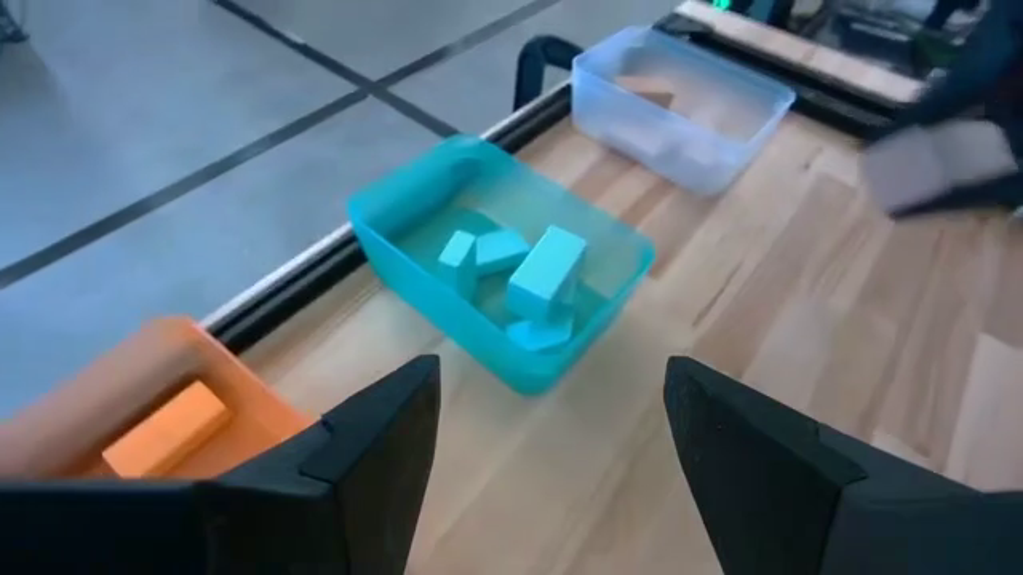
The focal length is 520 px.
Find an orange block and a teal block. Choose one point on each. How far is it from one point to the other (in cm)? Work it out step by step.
Orange block: pixel (183, 424), depth ≈ 30.0 cm
Teal block: pixel (502, 246), depth ≈ 40.5 cm
Gap across the image ≈ 21.6 cm
Depth gap = 40.5 - 30.0 = 10.5 cm
Distance = √(gap across the image² + depth gap²) = √(21.6² + 10.5²) = 24.0 cm
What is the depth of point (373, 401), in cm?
8.2
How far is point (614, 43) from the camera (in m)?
0.53
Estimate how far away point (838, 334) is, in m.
0.39
